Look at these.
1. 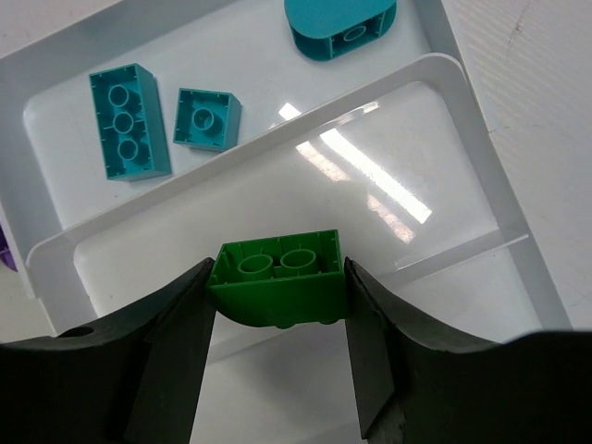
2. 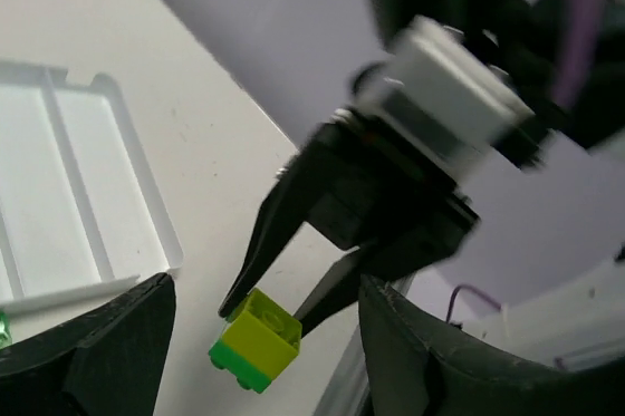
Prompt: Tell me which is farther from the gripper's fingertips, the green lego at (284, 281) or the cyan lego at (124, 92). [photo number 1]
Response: cyan lego

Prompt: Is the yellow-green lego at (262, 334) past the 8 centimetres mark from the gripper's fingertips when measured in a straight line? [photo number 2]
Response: No

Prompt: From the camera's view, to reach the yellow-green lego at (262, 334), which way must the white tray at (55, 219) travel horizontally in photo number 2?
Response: right

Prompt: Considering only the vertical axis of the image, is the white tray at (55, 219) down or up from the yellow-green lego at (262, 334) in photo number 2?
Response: up

